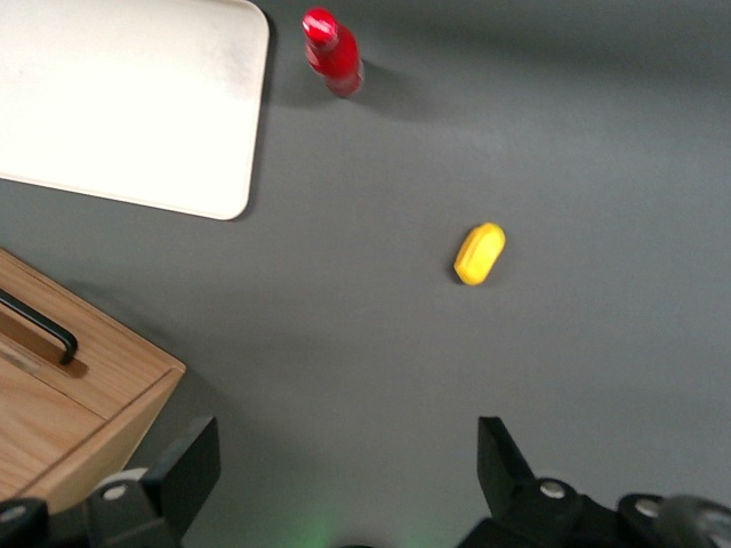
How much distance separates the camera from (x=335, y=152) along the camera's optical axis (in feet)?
1.833

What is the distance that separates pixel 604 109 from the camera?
21.41 inches

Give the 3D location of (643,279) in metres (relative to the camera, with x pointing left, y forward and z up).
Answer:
(-0.366, 0.585, -0.006)

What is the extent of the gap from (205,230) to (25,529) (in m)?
0.526

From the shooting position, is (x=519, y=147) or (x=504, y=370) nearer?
(x=519, y=147)

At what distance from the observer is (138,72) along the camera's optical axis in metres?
0.541

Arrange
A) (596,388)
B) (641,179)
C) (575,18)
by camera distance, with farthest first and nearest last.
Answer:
(596,388) > (641,179) > (575,18)

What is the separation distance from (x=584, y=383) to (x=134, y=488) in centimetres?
63.5

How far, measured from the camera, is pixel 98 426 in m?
0.439

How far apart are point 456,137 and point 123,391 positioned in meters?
0.497

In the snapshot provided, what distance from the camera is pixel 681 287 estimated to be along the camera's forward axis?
0.587 m

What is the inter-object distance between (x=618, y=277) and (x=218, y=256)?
21.07 inches

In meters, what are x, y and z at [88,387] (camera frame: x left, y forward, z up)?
(0.302, 0.466, -0.121)

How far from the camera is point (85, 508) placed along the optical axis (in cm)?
9.5

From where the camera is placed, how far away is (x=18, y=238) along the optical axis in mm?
585

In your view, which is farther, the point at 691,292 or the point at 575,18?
the point at 691,292

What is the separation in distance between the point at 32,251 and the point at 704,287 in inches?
35.70

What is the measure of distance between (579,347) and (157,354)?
0.577m

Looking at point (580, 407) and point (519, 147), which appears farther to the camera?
point (580, 407)

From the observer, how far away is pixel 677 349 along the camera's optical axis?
60.5 cm

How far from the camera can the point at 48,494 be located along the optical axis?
357mm

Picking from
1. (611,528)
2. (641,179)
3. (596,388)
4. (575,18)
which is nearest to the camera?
(611,528)

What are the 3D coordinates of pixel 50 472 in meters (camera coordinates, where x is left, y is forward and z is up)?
(0.276, 0.376, -0.170)
